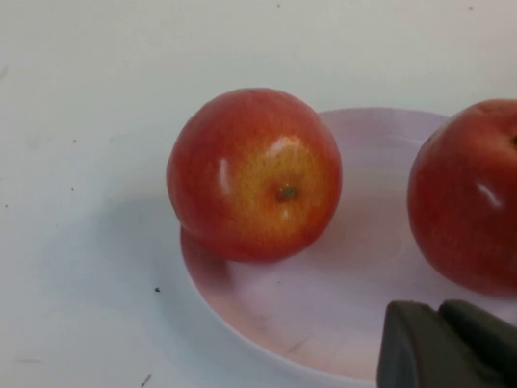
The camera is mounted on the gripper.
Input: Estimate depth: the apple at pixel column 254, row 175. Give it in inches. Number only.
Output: 8.8
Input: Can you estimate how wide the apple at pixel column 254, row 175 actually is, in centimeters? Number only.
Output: 7.2
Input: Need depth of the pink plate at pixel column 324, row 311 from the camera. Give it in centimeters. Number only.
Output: 26.7
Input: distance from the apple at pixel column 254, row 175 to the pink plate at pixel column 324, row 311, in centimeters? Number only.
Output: 8.1
